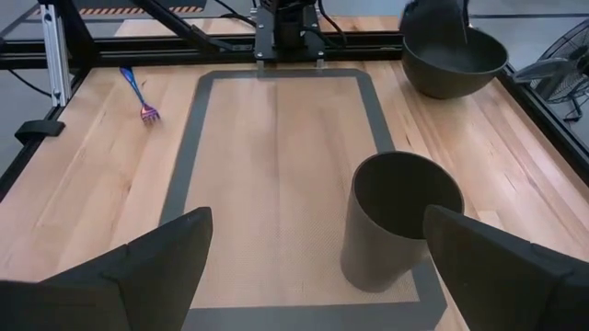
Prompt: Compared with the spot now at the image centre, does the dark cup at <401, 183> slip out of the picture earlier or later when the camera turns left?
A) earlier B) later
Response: A)

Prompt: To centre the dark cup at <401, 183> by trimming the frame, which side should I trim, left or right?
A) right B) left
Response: B)

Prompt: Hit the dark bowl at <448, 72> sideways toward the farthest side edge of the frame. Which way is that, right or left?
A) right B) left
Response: B)

